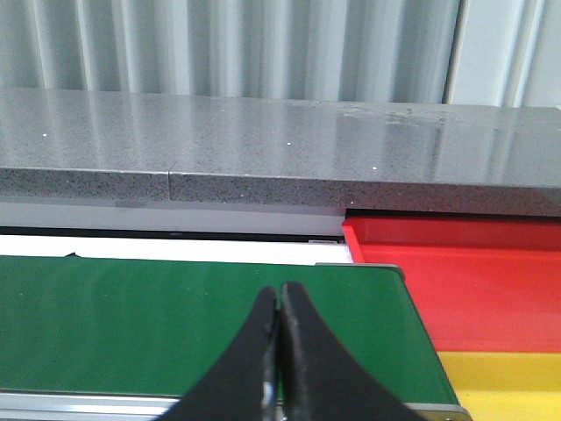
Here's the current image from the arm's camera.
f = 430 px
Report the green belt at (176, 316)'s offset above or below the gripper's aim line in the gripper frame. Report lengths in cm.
It's 11.8 centimetres down in the gripper's frame.
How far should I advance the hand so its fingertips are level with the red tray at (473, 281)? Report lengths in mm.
Looks like 331 millimetres.
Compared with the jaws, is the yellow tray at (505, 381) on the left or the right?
right
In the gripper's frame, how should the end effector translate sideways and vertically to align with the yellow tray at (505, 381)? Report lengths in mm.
Shift 174 millimetres right and 182 millimetres down.
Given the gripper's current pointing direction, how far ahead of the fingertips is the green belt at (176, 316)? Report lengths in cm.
16.6 centimetres along the approach axis.
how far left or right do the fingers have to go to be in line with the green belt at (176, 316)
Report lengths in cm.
Roughly 7.7 centimetres left.
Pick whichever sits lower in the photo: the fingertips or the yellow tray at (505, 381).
The yellow tray at (505, 381) is lower in the photo.
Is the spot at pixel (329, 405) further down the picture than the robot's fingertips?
Yes.
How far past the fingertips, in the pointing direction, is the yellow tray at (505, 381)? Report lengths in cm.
About 17.3 centimetres, forward only.
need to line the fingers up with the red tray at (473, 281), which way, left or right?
Should be right.
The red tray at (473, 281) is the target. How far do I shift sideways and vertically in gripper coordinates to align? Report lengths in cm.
Shift 21.5 centimetres right and 18.6 centimetres down.
